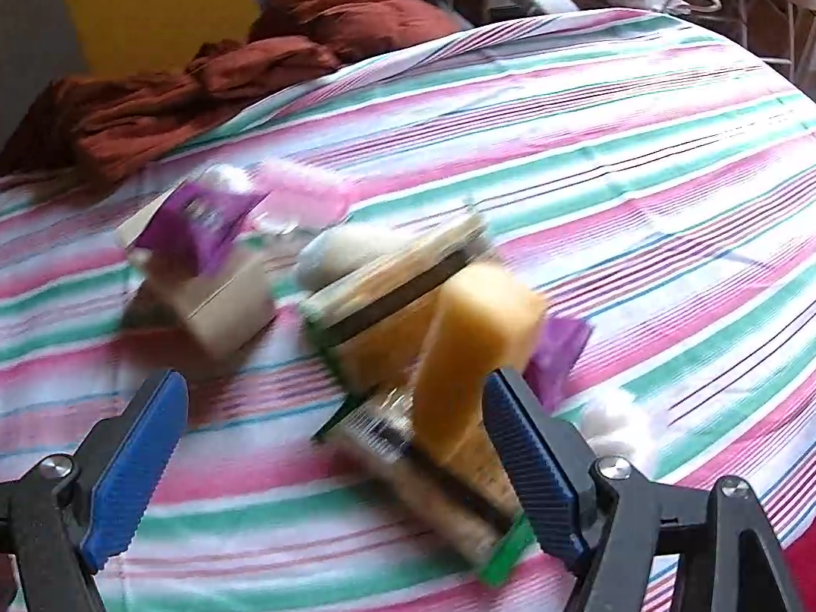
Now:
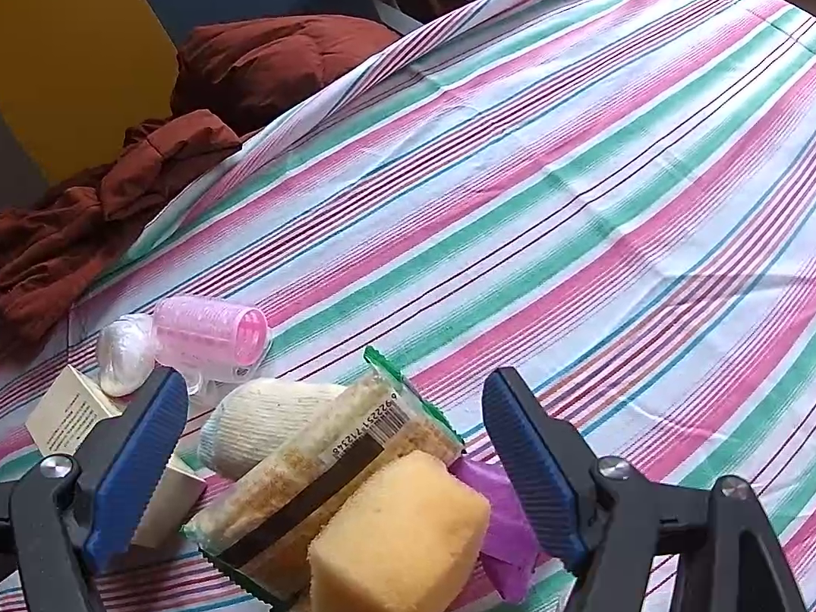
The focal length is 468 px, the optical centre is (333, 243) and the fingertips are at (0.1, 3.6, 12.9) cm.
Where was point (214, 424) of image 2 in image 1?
[318, 245]
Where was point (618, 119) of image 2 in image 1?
[640, 126]
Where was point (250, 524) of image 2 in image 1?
[361, 303]
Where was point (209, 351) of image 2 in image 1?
[308, 202]
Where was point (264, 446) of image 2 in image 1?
[365, 261]
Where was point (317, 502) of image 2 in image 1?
[416, 294]
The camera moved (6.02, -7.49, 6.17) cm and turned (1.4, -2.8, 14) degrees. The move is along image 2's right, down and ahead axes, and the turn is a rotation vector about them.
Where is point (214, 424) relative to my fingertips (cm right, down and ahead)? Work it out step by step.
Match in image 1: (318, 245)
Lens distortion: too large to triangulate
Depth ≈ 20.0 cm
Right of the camera ≈ -5.5 cm
Down from the camera ≈ 8.4 cm
From the fingertips = (right, down, depth) − fingertips = (-5.5, 8.4, 20.0) − (0.1, 3.6, 12.9) = (-5.6, 4.8, 7.1) cm
Would the fingertips close on that exact spot? no
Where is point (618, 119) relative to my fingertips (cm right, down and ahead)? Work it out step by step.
Match in image 1: (640, 126)
Lens distortion: too large to triangulate
Depth ≈ 26.4 cm
Right of the camera ≈ 19.2 cm
Down from the camera ≈ -8.3 cm
From the fingertips = (right, down, depth) − fingertips = (19.2, -8.3, 26.4) − (0.1, 3.6, 12.9) = (19.1, -11.9, 13.5) cm
Would the fingertips close on that exact spot? no
